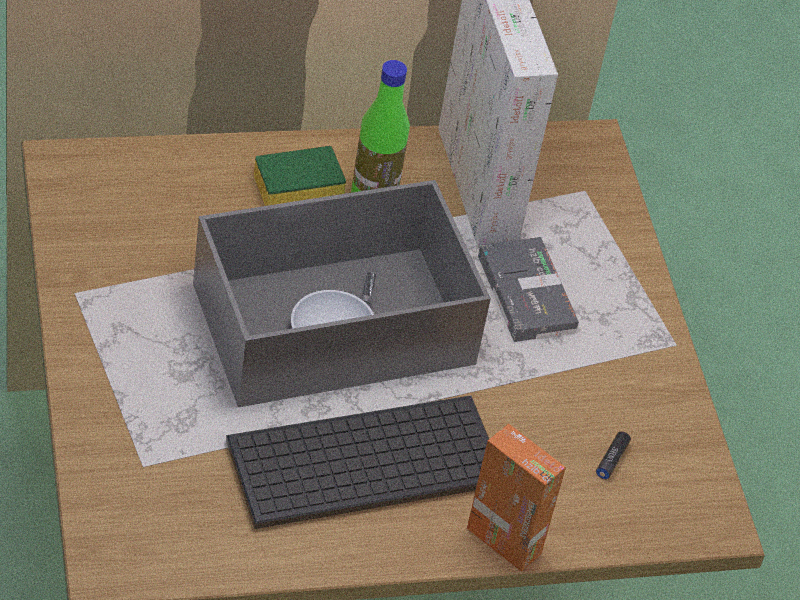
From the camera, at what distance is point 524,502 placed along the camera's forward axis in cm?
258.5

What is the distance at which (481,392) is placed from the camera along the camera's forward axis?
2831 mm

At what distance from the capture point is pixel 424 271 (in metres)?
2.947

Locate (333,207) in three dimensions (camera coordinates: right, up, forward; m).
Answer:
(-0.081, 0.112, 2.859)

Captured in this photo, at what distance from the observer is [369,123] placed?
2.903 meters

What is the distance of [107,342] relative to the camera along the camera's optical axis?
110.64 inches

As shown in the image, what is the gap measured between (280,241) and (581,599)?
0.871m

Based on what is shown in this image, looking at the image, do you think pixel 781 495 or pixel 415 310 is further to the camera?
pixel 781 495

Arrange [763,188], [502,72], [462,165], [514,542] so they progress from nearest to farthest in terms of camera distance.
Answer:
1. [514,542]
2. [502,72]
3. [462,165]
4. [763,188]

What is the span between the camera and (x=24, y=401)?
3.569 meters

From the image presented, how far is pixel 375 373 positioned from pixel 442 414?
0.096 meters

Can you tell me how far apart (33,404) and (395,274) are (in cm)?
85.6

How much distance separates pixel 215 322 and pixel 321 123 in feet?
1.791

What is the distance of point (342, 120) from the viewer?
10.730 ft

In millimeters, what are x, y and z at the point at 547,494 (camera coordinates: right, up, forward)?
(160, -212, 2567)

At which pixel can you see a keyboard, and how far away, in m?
[359,461], 2.714 m

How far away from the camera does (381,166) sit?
2936 mm

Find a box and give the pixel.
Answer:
(515,497)
